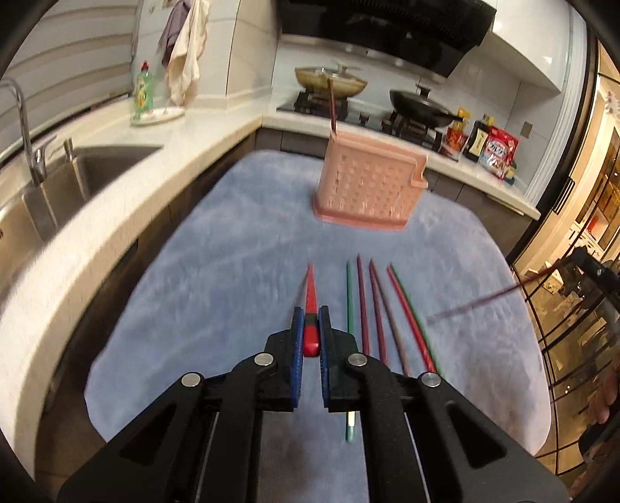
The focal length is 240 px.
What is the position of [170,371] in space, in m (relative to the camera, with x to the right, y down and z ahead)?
(-0.139, 0.120, 0.185)

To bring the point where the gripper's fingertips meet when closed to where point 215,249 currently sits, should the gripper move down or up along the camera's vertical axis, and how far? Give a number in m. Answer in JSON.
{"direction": "up", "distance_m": 0.036}

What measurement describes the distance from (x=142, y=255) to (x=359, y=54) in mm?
1309

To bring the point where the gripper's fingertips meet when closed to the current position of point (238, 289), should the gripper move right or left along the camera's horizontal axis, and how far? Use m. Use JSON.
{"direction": "left", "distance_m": 0.086}

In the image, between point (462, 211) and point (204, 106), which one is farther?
point (204, 106)

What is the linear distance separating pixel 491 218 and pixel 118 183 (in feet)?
4.122

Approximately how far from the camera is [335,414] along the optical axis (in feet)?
0.633

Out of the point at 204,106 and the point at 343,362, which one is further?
the point at 204,106

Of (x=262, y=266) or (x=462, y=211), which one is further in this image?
(x=462, y=211)

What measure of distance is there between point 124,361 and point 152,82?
970 mm

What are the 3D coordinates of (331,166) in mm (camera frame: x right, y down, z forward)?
(32, -129, 347)

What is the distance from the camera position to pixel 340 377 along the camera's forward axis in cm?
6.9

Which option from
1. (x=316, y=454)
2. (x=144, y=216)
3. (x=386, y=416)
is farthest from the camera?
(x=144, y=216)

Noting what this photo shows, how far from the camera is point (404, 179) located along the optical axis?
14.01 inches

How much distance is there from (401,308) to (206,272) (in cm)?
26.3

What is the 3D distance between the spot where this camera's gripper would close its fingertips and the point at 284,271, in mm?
183

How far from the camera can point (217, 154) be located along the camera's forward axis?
475mm

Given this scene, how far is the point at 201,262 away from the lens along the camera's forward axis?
0.953ft

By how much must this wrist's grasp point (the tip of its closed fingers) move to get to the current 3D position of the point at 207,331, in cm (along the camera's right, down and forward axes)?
(-11.1, 5.1, 9.8)

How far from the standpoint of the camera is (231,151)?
55.7 cm

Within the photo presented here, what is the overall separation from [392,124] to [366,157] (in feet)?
2.767

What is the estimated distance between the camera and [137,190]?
288 millimetres

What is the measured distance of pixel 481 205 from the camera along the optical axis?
806 mm

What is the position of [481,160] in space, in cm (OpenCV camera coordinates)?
(87.6, -46.4, 92.9)

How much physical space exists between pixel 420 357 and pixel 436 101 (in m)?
1.366

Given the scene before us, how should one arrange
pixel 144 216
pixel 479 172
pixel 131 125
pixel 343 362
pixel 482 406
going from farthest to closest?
pixel 479 172, pixel 131 125, pixel 144 216, pixel 482 406, pixel 343 362

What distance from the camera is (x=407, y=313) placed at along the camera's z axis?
297 millimetres
